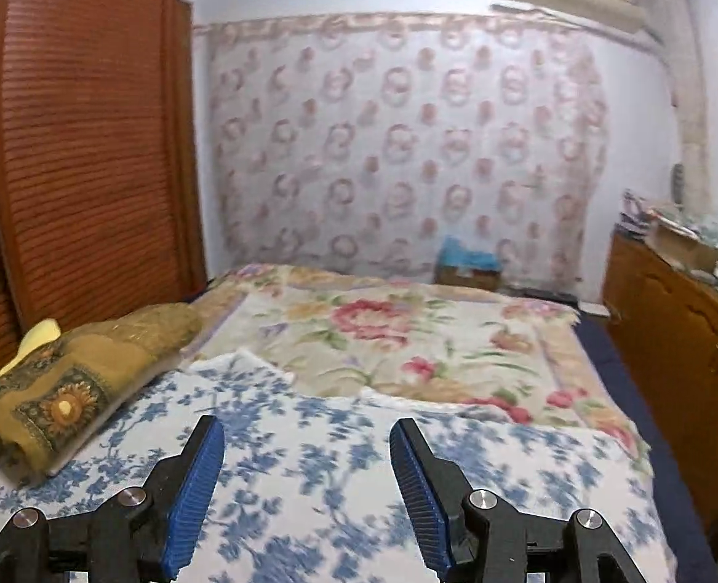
From the lens, the point at <484, 58> is about 65.6 inches away.
Ranking the mustard patterned cloth seen at <89, 385> and the blue-and-white floral cover seen at <316, 534> by depth, the farther comes out as the mustard patterned cloth.
When the point at <203, 280> and the point at <123, 519> are compared by camera distance, the farther is the point at <203, 280>.
The point at <104, 108> has a depth from the camera of 31.9 inches.
